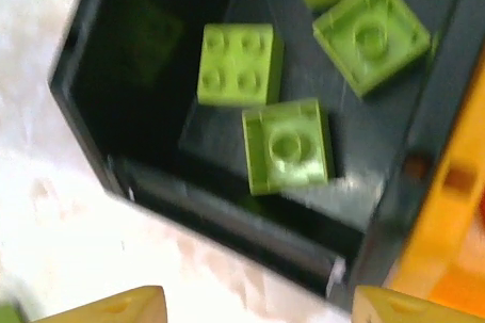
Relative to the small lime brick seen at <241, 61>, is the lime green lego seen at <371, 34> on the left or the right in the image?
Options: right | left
right
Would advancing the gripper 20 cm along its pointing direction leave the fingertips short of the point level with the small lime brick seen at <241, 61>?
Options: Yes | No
No
